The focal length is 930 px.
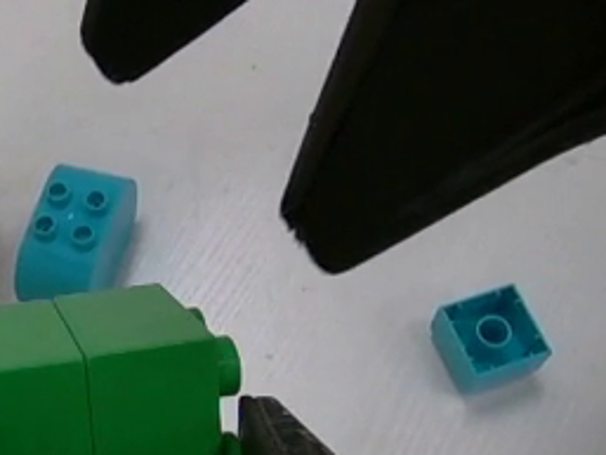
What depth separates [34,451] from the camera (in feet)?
0.39

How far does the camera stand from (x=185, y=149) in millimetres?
423

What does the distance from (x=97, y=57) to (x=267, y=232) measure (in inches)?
9.81

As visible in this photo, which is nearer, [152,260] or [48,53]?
[152,260]

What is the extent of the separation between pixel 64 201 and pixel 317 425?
132 millimetres

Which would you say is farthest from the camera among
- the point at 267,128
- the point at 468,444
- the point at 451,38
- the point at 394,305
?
the point at 267,128

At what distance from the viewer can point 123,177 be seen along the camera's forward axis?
37.3 centimetres

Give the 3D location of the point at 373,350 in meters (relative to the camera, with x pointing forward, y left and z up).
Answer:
(0.381, -0.028, -0.050)

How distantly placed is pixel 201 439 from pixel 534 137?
0.06m

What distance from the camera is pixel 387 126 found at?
0.10 metres

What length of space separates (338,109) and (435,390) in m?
0.29

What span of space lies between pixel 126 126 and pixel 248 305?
10.7cm

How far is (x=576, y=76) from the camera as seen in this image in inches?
4.22

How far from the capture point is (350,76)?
0.10 m

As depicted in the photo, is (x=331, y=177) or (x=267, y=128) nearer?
(x=331, y=177)

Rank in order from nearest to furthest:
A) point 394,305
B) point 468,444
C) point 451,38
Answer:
point 451,38, point 468,444, point 394,305

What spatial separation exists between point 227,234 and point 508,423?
0.14 m

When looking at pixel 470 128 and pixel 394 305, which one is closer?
pixel 470 128

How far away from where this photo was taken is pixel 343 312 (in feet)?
1.27

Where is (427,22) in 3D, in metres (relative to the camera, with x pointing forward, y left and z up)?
(0.095, -0.012, 0.020)

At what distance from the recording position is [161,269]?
39.1cm

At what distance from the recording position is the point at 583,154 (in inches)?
17.20

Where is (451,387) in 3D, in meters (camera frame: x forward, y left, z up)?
(0.376, -0.058, -0.064)
